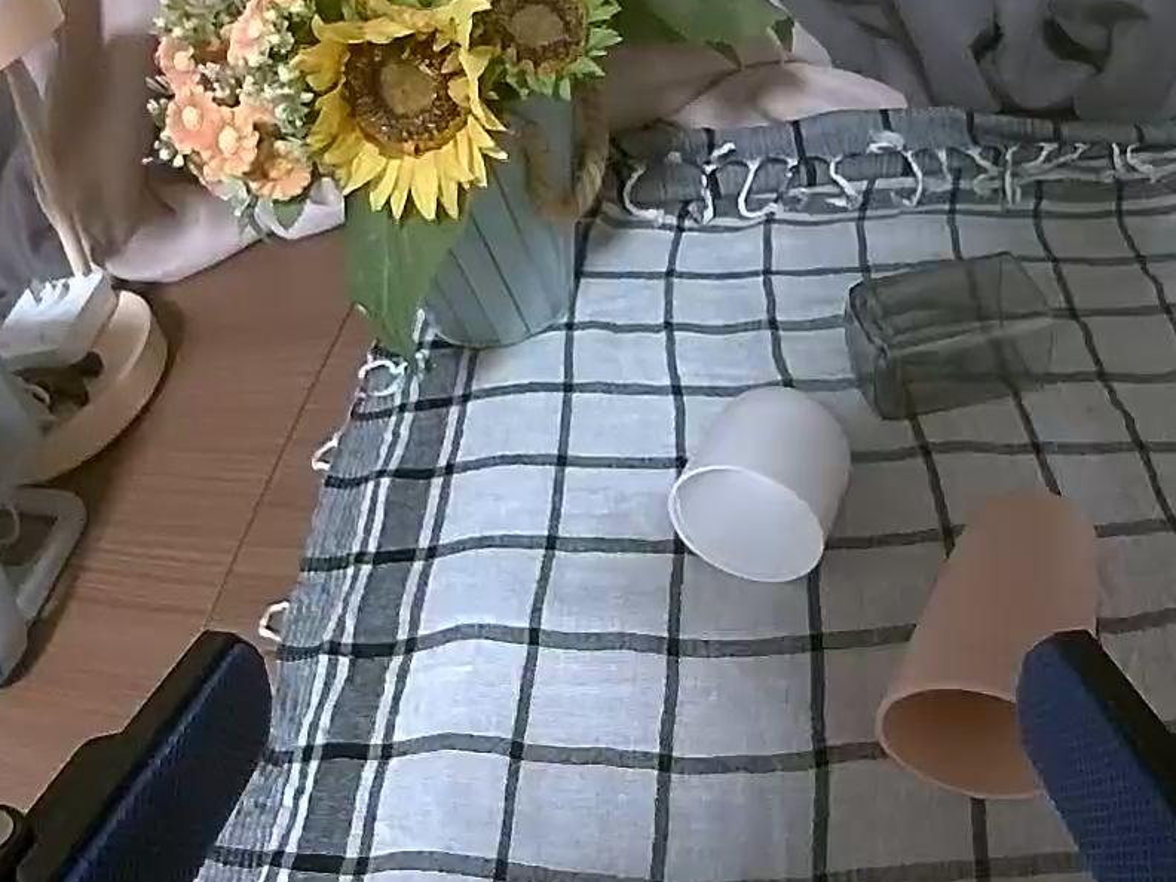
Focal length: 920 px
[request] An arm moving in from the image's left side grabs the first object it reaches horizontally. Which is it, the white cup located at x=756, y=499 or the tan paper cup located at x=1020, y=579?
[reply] The white cup.
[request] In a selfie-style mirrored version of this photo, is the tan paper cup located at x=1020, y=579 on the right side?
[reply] No.
